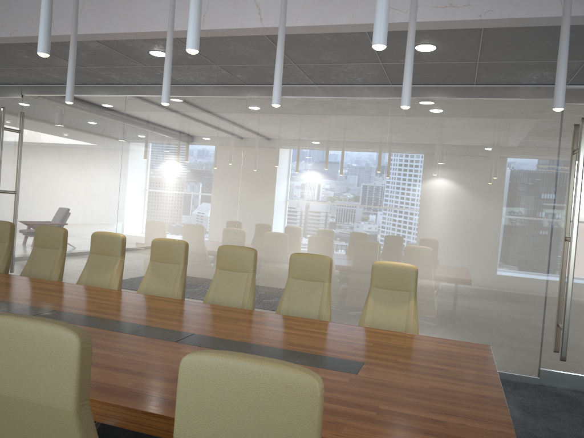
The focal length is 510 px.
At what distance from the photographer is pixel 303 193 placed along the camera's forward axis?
6829mm

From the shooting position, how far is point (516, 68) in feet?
17.6

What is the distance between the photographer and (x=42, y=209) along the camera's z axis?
8182 millimetres

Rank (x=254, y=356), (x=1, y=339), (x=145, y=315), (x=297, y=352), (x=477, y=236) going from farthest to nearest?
(x=477, y=236) > (x=145, y=315) > (x=297, y=352) > (x=1, y=339) > (x=254, y=356)

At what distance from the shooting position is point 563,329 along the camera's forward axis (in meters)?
5.69

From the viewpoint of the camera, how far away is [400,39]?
188 inches

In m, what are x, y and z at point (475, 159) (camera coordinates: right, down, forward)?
(2.24, -0.73, 6.16)

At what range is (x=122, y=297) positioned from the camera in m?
4.67

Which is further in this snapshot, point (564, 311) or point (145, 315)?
point (564, 311)

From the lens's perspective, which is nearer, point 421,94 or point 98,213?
point 421,94

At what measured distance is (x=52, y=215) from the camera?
8125 mm

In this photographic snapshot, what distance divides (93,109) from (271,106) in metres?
2.95

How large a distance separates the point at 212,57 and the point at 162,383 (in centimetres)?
424

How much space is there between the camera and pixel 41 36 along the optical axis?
9.78 feet

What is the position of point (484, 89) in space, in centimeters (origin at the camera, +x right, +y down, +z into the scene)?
(232, -157, 611)

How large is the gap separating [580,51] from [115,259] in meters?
5.15

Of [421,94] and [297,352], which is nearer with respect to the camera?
[297,352]

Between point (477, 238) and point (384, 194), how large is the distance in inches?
49.2

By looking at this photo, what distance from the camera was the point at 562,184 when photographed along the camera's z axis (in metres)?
5.90

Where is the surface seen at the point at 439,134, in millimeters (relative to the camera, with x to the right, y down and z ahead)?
(1834, -1053, 6291)

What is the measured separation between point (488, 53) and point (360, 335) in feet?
10.0

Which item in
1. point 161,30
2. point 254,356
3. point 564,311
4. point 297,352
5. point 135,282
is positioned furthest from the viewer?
point 135,282

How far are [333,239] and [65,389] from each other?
5262mm
